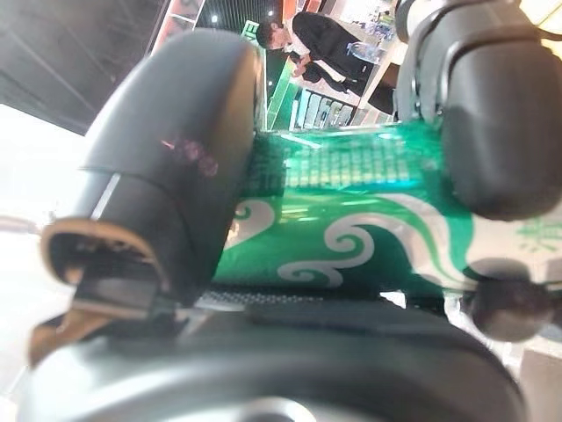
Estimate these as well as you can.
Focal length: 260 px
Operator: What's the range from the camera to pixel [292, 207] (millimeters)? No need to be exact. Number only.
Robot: 72
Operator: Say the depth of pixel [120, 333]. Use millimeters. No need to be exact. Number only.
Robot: 49
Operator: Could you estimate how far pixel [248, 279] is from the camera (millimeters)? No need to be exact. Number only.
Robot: 80
